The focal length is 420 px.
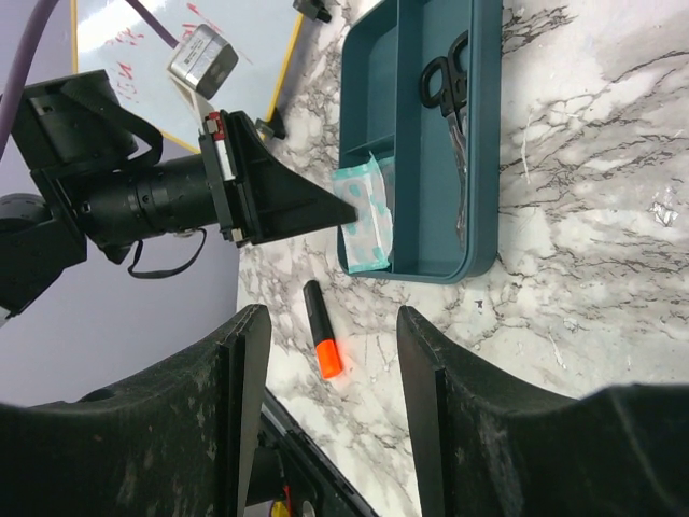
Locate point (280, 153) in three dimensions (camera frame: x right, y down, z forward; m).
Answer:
(-0.091, -0.145, 0.566)

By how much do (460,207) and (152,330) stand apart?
598 millimetres

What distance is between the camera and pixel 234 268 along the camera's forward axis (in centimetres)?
75.4

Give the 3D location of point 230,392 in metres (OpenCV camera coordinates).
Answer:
(-0.028, 0.031, 0.100)

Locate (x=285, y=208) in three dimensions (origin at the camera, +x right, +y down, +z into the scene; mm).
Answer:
(-49, -42, 332)

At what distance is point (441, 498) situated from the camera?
0.08 m

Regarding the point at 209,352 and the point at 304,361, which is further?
the point at 304,361

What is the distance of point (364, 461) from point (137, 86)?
54.2 centimetres

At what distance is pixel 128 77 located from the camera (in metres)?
0.56

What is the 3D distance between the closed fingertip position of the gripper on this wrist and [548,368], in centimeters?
15.0

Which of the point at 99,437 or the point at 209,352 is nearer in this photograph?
the point at 99,437

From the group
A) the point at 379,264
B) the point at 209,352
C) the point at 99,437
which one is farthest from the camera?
the point at 379,264

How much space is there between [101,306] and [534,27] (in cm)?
67.9

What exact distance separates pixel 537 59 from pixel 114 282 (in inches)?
25.78

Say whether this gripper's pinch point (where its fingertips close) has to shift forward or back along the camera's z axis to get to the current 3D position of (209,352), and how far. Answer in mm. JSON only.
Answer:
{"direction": "back", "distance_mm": 51}

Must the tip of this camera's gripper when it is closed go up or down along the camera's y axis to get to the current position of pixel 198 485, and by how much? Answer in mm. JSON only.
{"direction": "down", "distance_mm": 24}

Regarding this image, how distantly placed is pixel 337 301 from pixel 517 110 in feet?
0.82

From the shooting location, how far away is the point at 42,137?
0.28 metres

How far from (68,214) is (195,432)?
28.0cm

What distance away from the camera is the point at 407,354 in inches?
4.70

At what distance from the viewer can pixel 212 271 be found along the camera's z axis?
2.417 feet

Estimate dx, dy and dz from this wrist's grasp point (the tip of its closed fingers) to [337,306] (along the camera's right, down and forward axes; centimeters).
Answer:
(-0.5, 2.6, 28.4)

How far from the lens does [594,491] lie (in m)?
0.04

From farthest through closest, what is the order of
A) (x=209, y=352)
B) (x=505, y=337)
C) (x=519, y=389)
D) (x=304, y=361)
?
(x=304, y=361) > (x=505, y=337) > (x=209, y=352) > (x=519, y=389)

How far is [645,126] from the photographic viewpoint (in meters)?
0.19

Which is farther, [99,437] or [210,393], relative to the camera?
[210,393]

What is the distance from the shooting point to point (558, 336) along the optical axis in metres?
0.23
